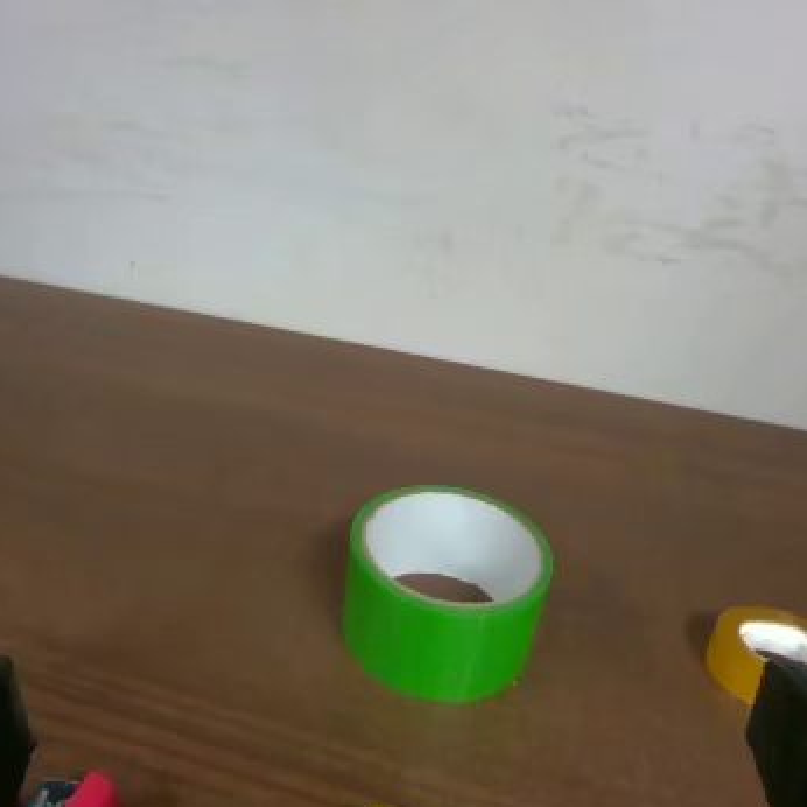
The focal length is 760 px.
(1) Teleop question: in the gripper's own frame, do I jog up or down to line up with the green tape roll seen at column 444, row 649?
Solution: down
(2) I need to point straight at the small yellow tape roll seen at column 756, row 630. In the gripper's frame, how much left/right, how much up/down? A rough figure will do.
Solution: 17 cm right, 17 cm down
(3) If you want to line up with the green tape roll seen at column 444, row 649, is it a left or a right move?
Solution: right
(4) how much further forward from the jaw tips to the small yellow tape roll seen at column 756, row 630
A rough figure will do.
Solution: 21 cm
